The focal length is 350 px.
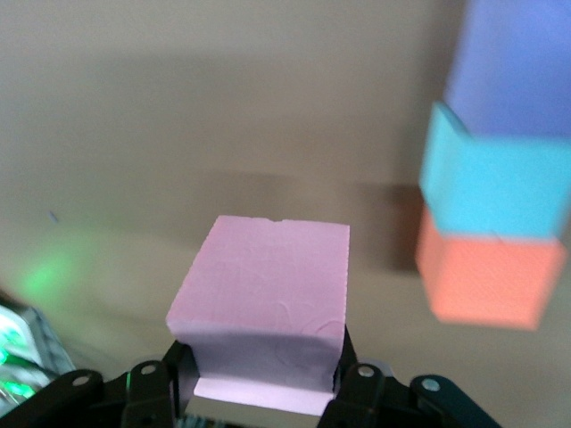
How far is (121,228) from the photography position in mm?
314

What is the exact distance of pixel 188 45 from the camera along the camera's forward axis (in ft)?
0.711

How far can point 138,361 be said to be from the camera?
432 millimetres

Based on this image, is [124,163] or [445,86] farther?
[124,163]

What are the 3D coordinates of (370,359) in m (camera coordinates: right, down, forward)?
(0.086, 0.148, 0.358)

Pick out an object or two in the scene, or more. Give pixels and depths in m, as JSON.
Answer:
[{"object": "orange block", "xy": [486, 281], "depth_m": 0.210}, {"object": "pale pink block", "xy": [268, 295], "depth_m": 0.123}]

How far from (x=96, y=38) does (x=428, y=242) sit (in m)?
0.263

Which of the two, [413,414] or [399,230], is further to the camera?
[399,230]

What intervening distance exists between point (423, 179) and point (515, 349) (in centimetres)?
20.3

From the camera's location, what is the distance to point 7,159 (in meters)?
0.290

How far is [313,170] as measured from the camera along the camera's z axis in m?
0.251

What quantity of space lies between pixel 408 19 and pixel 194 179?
0.595 feet

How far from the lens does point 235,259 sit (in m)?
0.138

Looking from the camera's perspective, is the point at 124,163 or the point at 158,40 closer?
the point at 158,40

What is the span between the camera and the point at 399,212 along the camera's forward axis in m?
0.259

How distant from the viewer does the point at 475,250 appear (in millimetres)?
201

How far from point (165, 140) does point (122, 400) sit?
192 millimetres

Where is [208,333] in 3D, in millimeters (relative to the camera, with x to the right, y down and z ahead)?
(-28, 40, 119)
